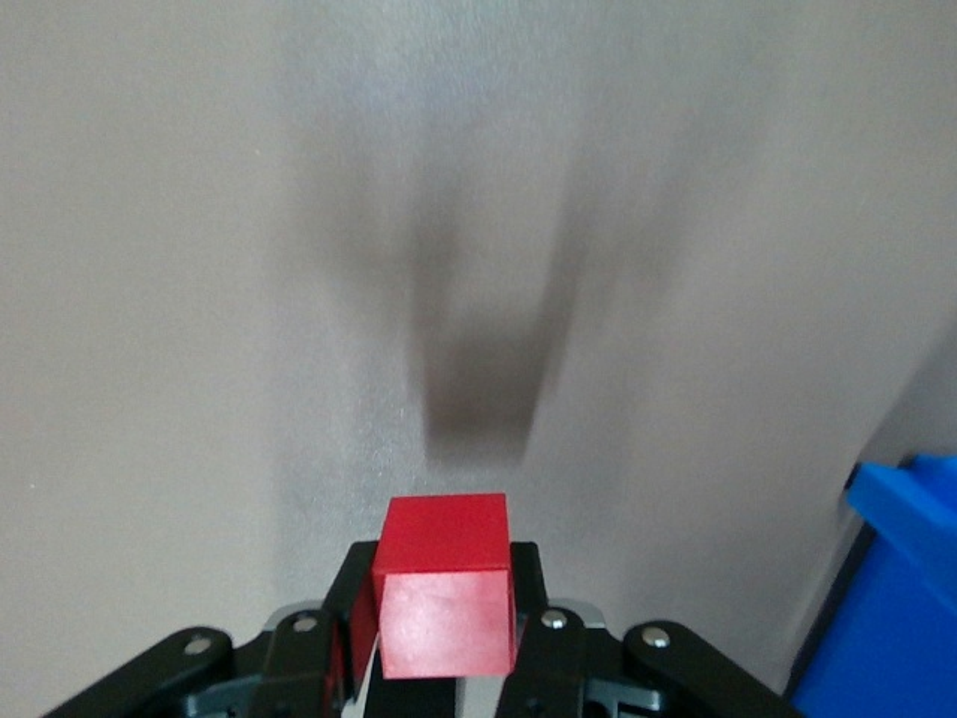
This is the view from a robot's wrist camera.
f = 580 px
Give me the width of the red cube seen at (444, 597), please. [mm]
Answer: The width of the red cube seen at (444, 597) is 34 mm.
